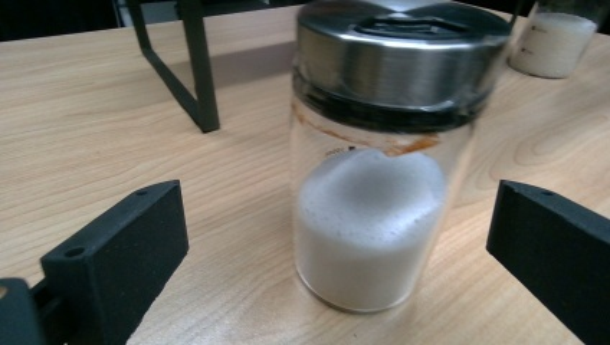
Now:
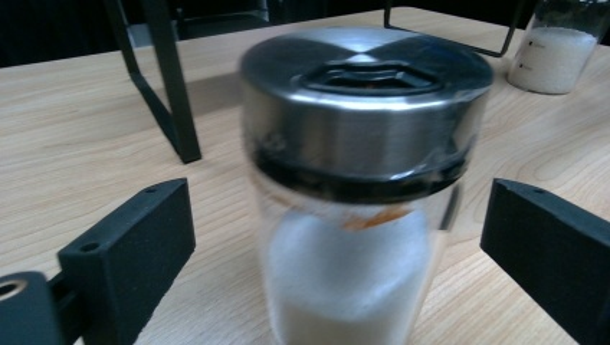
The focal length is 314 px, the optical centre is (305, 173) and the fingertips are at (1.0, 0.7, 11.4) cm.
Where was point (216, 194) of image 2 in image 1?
[236, 160]
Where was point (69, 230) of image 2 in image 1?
[101, 189]
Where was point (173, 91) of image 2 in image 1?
[197, 62]
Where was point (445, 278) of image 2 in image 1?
[450, 234]
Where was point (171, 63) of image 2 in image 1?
[198, 35]
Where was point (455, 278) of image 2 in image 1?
[459, 234]
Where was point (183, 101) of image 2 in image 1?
[206, 72]
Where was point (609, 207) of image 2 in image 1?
[599, 178]
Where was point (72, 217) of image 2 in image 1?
[103, 178]
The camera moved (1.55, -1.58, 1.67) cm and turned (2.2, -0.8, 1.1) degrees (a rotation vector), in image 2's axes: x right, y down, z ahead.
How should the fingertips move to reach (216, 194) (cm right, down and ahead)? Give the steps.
Match in image 1: (236, 160)
Lens distortion: small
With the camera's turn undone = (236, 160) rotated by (-2.2, 0.8, -1.1) degrees = (241, 173)
Shift in x = 241 - 216 = 25 px
Pixels from centre = 241 - 305 = -64 px
Depth = (focal length * move right - pixels from centre * move ahead) / shift = (314 * 1.55 - (-64) * 1.67) / 25 = (486.7 - (-106.88)) / 25 = 593.58 / 25 = 23.7 cm
Right of the camera = (x - centre x) * depth / focal length = (216 - 305) * 23.7 / 314 = -6.7 cm
Down from the camera = (y - centre y) * depth / focal length = (194 - 173) * 23.7 / 314 = 1.6 cm
Offset = (right, down, depth) - fingertips = (-6.7, 1.6, 23.7) - (1.0, 0.7, 11.4) = (-7.7, 0.9, 12.3) cm
Is that point where the fingertips would close? no
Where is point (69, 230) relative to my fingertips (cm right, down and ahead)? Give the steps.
Match in image 1: (101, 189)
Lens distortion: small
With the camera's turn undone = (101, 189) rotated by (-2.2, 0.8, -1.1) degrees = (107, 205)
Shift in x = 107 - 69 = 38 px
Pixels from centre = 107 - 305 = -198 px
Depth = (focal length * move right - pixels from centre * move ahead) / shift = (314 * 1.55 - (-198) * 1.67) / 38 = (486.7 - (-330.66)) / 38 = 817.36 / 38 = 21.5 cm
Right of the camera: about -16.3 cm
Down from the camera: about 4.0 cm
Offset = (right, down, depth) - fingertips = (-16.3, 4.0, 21.5) - (1.0, 0.7, 11.4) = (-17.3, 3.3, 10.1) cm
Is that point where the fingertips would close? no
